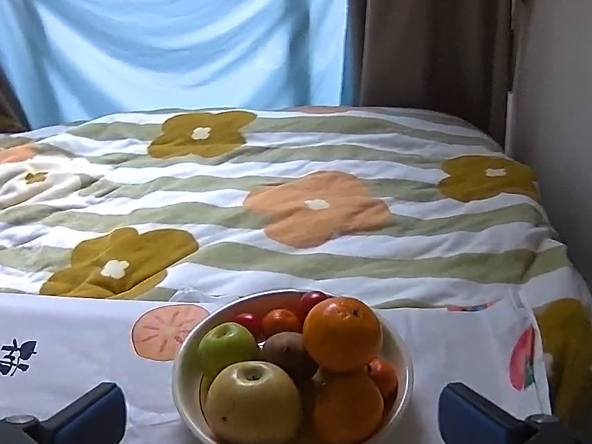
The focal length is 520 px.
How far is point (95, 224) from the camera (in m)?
1.03
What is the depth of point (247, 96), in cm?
168.9
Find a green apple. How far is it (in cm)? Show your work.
Location: (227, 342)
Edge pixels: (199, 360), (251, 334)
Span in the image = √((251 - 199)² + (360 - 334)²) = 58 px
Real span ≈ 5.0 cm
Distance from the camera = focal length · real span / span in the image = 520 · 5.0 / 58 = 44.8 cm
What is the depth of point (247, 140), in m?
1.27
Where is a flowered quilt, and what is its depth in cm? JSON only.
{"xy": [392, 208], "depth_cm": 100.9}
